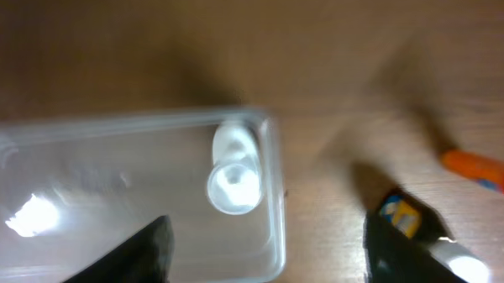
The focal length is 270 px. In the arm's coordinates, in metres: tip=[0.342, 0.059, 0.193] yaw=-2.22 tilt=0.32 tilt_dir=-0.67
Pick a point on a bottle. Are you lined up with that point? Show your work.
Bottle: pixel (235, 170)
Where the gripper would land: (257, 175)
Error right in the picture ≈ -0.013 m
Error up in the picture ≈ 0.007 m
Picture right, in the arm's axes = (cos(yaw), sin(yaw)) = (cos(-2.22), sin(-2.22)) = (-0.605, -0.797)
Picture up, in the arm's axes = (-sin(yaw), cos(yaw)) = (0.797, -0.605)
Move = error right × picture right + error up × picture up = -0.013 × (-0.605, -0.797) + 0.007 × (0.797, -0.605) = (0.013, 0.006) m
New position = tip + move = (0.342, 0.059) + (0.013, 0.006) = (0.355, 0.065) m
Length of the move = √(0.013² + 0.006²) = 0.014 m
Lined up (within 0.02 m)? 0.014 < 0.02, so yes
